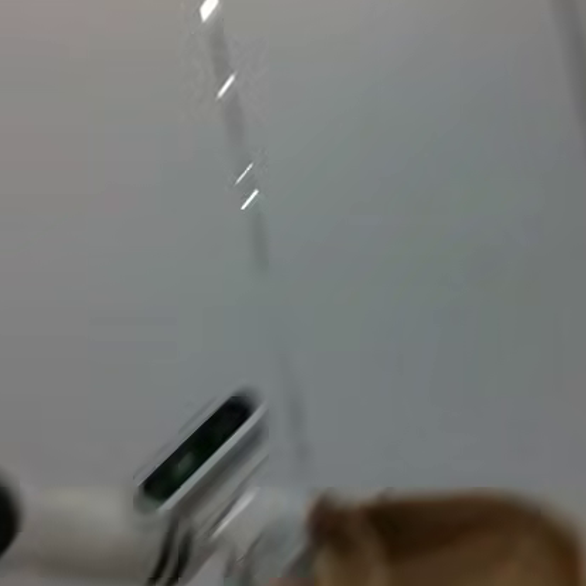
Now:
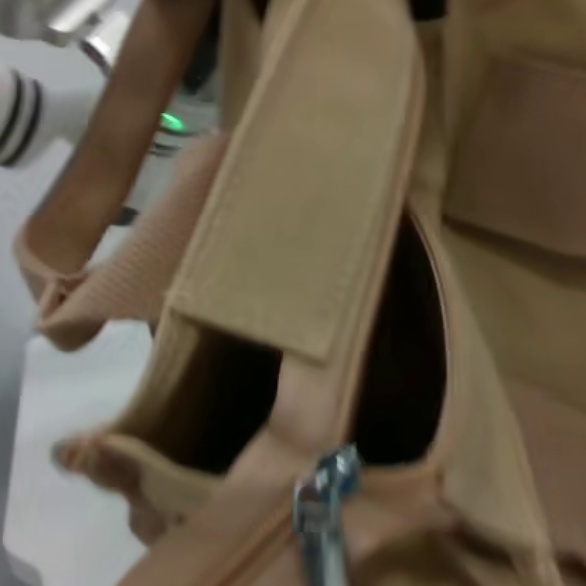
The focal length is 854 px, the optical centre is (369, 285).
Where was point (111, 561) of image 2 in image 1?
out of view
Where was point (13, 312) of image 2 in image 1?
out of view
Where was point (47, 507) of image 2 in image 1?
out of view
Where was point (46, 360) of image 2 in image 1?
out of view
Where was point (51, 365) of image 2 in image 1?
out of view
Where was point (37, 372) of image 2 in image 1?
out of view
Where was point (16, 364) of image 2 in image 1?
out of view
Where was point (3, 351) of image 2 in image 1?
out of view
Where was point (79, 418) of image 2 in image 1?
out of view
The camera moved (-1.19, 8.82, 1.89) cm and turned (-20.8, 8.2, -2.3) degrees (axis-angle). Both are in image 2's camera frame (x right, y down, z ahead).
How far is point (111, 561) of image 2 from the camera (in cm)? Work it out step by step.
Same point in image 1: out of view, so can't triangulate
Depth ≈ 51.1 cm
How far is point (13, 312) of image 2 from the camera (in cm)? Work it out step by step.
Same point in image 1: out of view, so can't triangulate
Depth ≈ 85.0 cm
